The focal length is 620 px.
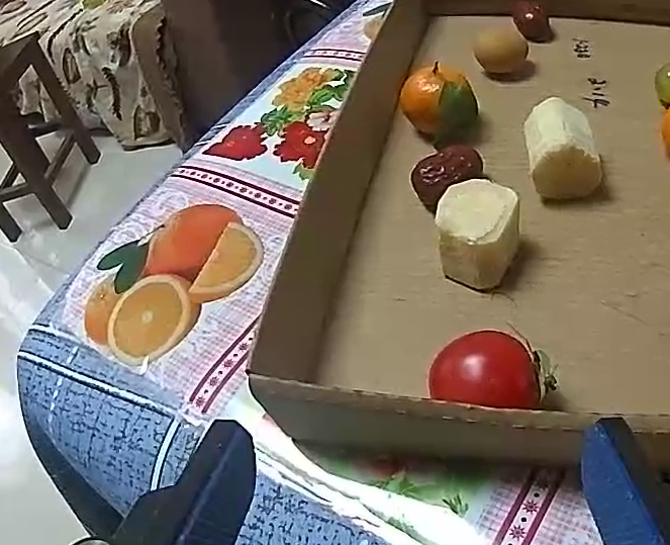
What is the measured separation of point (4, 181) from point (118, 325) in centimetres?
178.0

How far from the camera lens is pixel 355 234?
263 millimetres

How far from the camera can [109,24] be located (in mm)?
1598

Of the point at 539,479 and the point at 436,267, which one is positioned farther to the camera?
the point at 436,267

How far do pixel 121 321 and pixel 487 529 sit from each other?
0.18m

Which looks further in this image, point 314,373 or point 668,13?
point 668,13

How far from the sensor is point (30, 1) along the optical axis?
6.879ft

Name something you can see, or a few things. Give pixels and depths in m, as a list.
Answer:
- wooden stool [9, 129]: 1.500 m
- big tomato [486, 370]: 0.175 m

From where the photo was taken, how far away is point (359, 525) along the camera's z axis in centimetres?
18.5

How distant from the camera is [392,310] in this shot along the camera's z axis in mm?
232

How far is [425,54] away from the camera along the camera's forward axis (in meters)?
0.35

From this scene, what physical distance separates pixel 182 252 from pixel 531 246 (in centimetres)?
15.7

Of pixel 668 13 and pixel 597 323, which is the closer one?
pixel 597 323

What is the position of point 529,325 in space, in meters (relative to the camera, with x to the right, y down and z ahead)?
(0.069, 0.019, 0.214)

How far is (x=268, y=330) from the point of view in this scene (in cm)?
19.8

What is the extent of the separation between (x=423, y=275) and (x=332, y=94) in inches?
5.89

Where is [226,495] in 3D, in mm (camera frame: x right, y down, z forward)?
(-19, 37, 100)

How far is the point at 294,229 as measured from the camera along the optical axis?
0.727 feet
